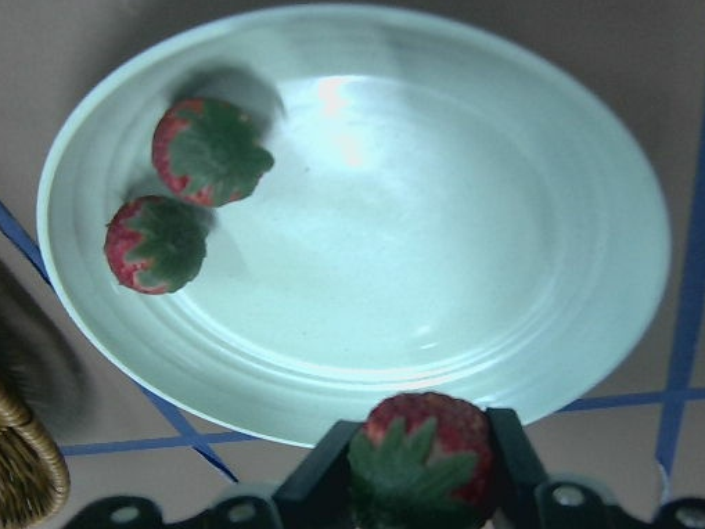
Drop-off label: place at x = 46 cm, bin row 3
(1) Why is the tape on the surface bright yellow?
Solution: It isn't yellow; the tape is blue.
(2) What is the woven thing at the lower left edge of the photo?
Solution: Part of a wicker basket
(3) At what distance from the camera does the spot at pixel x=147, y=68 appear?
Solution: 16.2 cm
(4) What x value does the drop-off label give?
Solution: 46 cm
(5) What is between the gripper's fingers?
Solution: A red strawberry with green leaves is between the gripper's fingers.
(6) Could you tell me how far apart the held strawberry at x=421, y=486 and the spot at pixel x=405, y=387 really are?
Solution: 15.1 cm
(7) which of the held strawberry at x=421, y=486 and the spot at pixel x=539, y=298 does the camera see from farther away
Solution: the spot at pixel x=539, y=298
